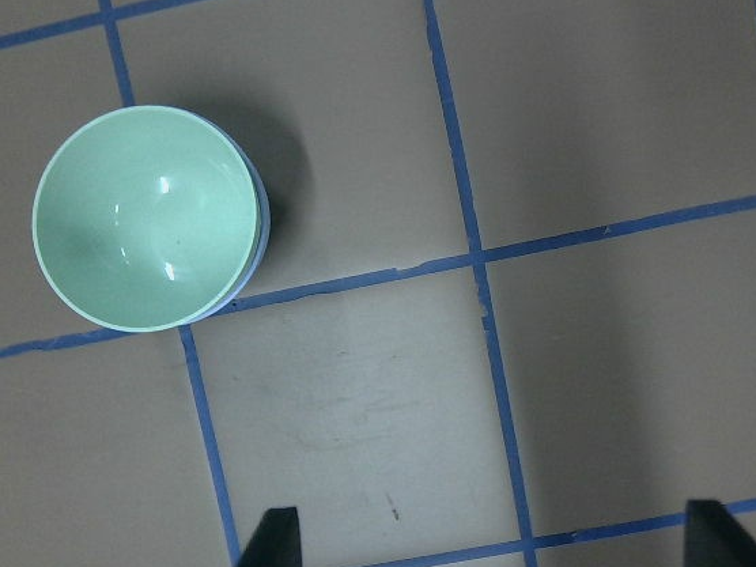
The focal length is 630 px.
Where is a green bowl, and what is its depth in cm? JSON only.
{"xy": [150, 208], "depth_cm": 48.1}
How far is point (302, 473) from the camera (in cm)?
51.4
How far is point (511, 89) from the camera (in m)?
0.476
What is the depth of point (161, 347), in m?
0.507
